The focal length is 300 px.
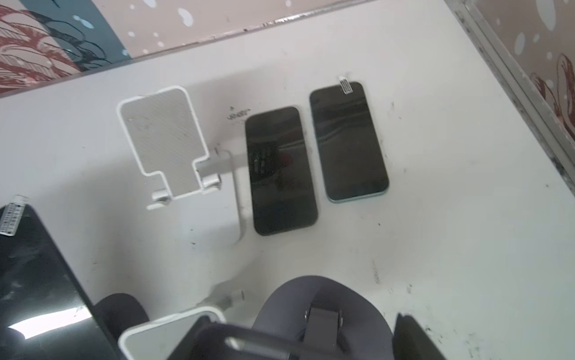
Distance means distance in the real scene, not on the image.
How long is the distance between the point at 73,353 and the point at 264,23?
0.460 m

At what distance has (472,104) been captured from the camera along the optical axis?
349 millimetres

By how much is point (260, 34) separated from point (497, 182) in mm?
375

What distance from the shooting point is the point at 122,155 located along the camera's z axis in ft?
1.339

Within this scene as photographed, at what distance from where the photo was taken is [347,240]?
1.031ft

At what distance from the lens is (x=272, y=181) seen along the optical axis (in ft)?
1.145

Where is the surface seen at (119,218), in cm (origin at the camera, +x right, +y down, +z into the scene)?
(-19.6, 4.1, 37.1)

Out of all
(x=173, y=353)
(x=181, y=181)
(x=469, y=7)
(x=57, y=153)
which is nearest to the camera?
(x=173, y=353)

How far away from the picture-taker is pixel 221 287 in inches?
12.57

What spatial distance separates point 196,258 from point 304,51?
29.8cm

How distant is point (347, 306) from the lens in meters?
0.171

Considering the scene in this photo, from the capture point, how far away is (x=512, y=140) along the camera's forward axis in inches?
12.72

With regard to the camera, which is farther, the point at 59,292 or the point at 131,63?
the point at 131,63

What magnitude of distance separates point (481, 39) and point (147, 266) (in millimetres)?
535

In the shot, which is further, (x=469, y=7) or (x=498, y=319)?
(x=469, y=7)

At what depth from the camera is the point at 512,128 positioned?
0.329m

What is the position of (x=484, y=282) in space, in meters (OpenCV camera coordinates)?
(0.186, 0.090, 0.277)

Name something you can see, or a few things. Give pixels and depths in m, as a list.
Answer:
- grey phone stand (297, 291): 0.177 m
